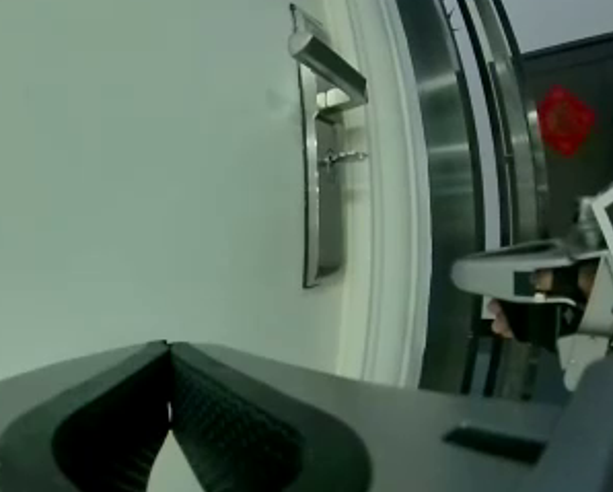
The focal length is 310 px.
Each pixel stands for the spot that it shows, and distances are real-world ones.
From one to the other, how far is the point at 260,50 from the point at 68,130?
221mm

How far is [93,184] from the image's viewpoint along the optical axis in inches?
6.18

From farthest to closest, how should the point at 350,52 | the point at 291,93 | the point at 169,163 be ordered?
the point at 350,52
the point at 291,93
the point at 169,163

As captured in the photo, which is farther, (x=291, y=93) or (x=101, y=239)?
(x=291, y=93)

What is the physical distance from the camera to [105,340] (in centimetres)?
17.2

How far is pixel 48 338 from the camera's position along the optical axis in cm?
14.1

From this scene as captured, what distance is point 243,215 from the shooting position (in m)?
0.27

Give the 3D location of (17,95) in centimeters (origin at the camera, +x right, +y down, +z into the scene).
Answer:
(-15.9, -8.4, 10.9)

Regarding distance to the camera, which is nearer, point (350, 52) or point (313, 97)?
point (313, 97)

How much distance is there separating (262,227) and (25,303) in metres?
0.20

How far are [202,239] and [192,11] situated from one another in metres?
0.20

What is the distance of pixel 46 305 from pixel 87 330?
0.03m

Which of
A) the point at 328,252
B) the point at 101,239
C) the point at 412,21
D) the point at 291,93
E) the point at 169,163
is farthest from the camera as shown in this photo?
the point at 412,21

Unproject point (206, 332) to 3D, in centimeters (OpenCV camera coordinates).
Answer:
(-7.5, 7.1, 24.1)

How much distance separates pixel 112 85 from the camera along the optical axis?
160 millimetres

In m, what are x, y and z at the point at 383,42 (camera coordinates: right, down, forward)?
(0.140, -0.298, 0.441)

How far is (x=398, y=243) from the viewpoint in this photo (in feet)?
1.45

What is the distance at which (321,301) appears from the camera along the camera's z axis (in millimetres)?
374

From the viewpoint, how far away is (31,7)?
10.4 cm

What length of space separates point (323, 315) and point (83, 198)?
0.29m

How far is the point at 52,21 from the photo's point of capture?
118mm

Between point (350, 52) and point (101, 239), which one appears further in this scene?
point (350, 52)

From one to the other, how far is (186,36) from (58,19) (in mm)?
109
